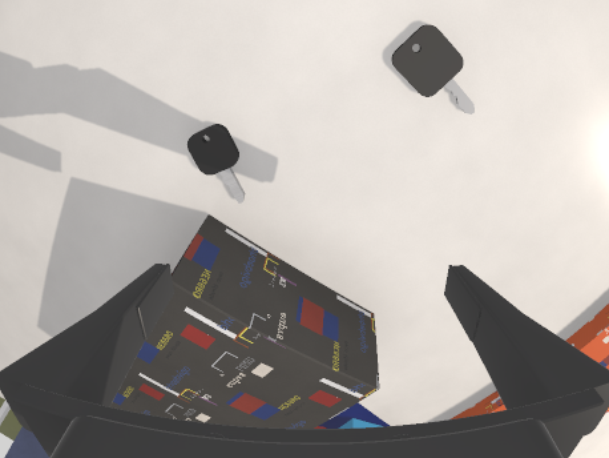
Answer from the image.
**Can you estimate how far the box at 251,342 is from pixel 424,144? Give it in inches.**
4.8

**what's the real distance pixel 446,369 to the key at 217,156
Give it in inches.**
8.6

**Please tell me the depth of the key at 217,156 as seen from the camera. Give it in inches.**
7.0

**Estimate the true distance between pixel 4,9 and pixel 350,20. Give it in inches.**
7.8

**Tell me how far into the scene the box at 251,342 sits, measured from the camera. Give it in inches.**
6.6

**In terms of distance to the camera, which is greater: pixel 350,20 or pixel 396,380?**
pixel 396,380

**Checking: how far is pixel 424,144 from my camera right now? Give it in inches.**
6.7

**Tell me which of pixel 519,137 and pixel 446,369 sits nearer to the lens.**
pixel 519,137

